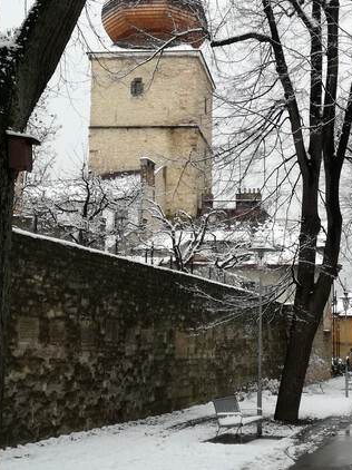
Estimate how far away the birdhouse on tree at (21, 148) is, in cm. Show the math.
Endpoints: (21, 133), (21, 172)
Actual size ≈ 28.0 cm
Size in the image = 172 − 133 = 39 px
Focal length ≈ 720 px
Depth = focal length × actual size / size in the image = 720 × 28.0 / 39 = 516.9 cm
